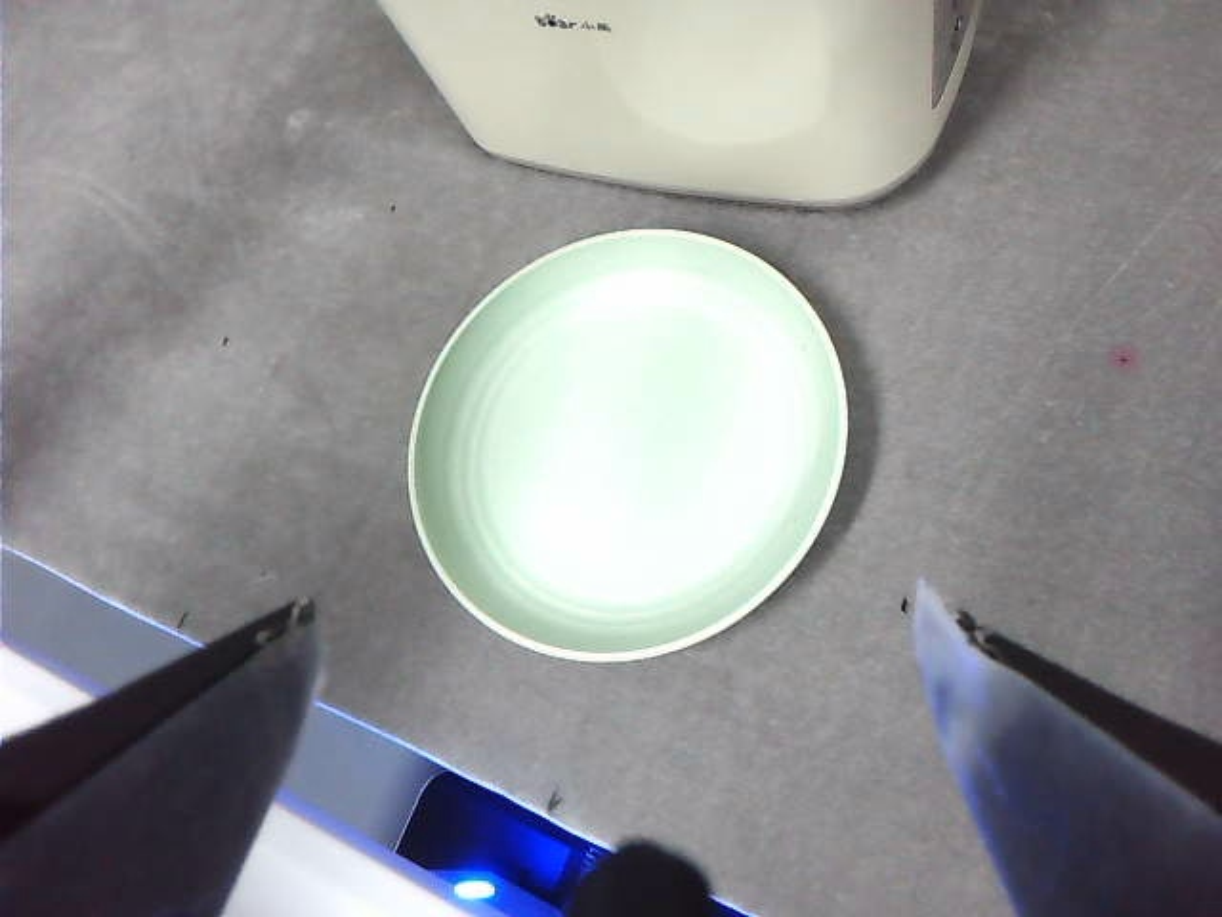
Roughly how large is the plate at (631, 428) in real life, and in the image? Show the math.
Actual span: about 19.6 cm
Opposite edges: (409, 445), (844, 445)
Span in the image = 844 - 409 = 435 px
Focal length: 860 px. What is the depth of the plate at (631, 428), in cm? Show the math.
Distance from the camera = focal length * actual span / span in the image = 860 * 19.6 / 435 = 38.7 cm
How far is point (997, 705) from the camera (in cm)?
11.0
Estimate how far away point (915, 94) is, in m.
0.336
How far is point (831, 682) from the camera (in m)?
0.340
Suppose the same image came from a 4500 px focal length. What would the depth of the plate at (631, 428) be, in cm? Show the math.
Distance from the camera = focal length * actual span / span in the image = 4500 * 19.6 / 435 = 202.8 cm
